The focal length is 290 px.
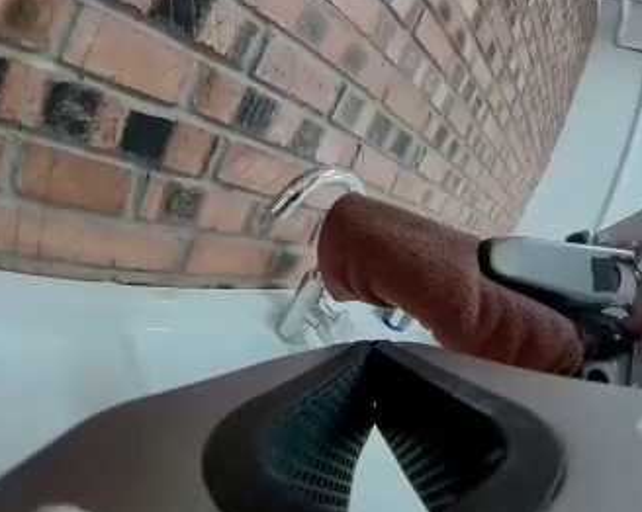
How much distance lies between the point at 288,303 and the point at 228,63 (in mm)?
350

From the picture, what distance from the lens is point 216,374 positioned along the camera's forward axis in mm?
349

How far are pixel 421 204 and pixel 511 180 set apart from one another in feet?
1.995

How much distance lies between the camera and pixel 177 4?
197 millimetres

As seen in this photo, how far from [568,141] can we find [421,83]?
1.314 metres

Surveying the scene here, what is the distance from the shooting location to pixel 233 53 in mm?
252

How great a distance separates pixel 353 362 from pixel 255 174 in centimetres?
29.7

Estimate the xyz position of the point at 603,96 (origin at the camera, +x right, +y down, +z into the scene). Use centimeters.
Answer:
(144.7, -78.1, 95.8)

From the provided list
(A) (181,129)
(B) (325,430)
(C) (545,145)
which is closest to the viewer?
(B) (325,430)

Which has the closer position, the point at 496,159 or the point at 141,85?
the point at 141,85

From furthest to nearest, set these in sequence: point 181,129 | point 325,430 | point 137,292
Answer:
point 137,292 > point 181,129 > point 325,430

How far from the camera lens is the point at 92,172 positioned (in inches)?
9.57

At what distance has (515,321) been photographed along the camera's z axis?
0.394ft

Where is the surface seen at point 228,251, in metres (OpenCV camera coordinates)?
(-0.121, -0.005, 0.386)

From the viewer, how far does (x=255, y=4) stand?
23.1cm

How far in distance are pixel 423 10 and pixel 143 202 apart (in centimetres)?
46.3

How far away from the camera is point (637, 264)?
0.121 m

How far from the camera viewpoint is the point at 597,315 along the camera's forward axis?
0.444ft

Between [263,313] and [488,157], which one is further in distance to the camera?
[488,157]

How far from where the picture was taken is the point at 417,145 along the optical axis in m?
0.500

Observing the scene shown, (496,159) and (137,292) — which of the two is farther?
(496,159)

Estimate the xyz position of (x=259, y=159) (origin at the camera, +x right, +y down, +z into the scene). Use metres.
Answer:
(-0.076, -0.113, 0.340)

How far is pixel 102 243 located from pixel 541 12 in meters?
1.099
